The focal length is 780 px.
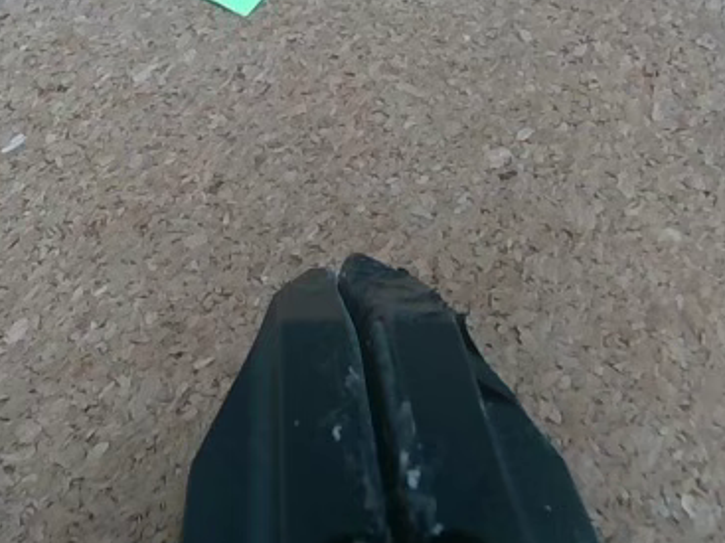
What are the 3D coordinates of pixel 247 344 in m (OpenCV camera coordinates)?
(-0.015, 0.010, 0.102)

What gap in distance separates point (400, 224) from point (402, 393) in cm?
4.9

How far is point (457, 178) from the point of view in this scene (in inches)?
4.69

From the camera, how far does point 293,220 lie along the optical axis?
0.114 meters

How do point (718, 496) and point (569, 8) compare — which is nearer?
point (718, 496)

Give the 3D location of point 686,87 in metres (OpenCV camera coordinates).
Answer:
(0.053, -0.031, 0.132)

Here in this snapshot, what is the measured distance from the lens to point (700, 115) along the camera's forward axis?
0.423 ft

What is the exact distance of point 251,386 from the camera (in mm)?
77

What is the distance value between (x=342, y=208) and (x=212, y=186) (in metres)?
0.020

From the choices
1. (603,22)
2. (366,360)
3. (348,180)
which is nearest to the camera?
(366,360)

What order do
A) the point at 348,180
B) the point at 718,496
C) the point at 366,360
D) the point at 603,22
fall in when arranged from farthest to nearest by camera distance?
the point at 603,22 > the point at 348,180 > the point at 718,496 > the point at 366,360

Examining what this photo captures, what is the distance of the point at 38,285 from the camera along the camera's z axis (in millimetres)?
105

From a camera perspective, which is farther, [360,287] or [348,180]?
[348,180]

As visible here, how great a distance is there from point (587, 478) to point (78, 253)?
0.242 feet

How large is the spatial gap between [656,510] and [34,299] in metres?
0.083

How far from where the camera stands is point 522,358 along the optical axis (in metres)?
0.103

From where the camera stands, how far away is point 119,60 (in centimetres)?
13.1

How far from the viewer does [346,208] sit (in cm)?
11.5

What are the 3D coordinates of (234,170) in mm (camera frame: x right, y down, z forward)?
(-20, -16, 118)

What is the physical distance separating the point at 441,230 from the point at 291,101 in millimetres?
35

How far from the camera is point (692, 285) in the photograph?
111 millimetres

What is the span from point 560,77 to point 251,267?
63 millimetres

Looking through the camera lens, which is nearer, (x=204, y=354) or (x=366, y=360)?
(x=366, y=360)
